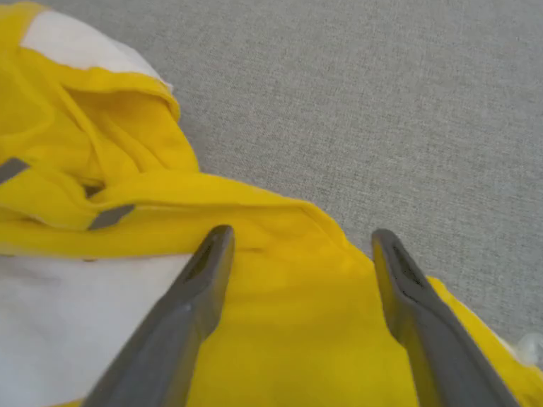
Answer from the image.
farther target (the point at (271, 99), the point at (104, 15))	the point at (104, 15)
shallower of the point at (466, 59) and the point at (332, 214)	the point at (332, 214)
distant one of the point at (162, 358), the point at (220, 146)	the point at (220, 146)
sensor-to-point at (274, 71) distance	17.5 cm
